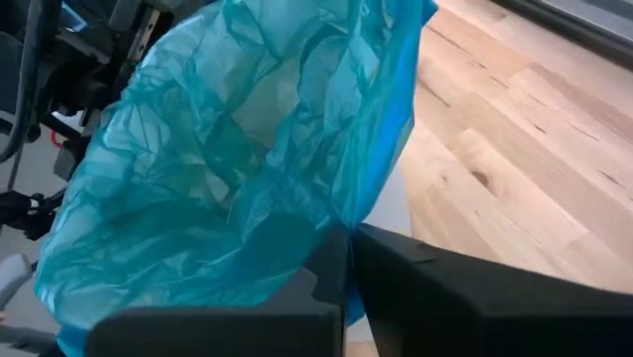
- Find the depth of the surface at (236, 317). I need it in cm. Round it.
- 4 centimetres
- What distance separates the surface at (558, 200) from the camera? I need it in cm. Round it.
- 36 centimetres
- what is distance of the surface at (546, 104) to the camera
I need it in cm. Round it.
- 41 centimetres
- How far is the surface at (548, 260) from me, looking through this camera? I need it in cm. Round it.
- 34 centimetres
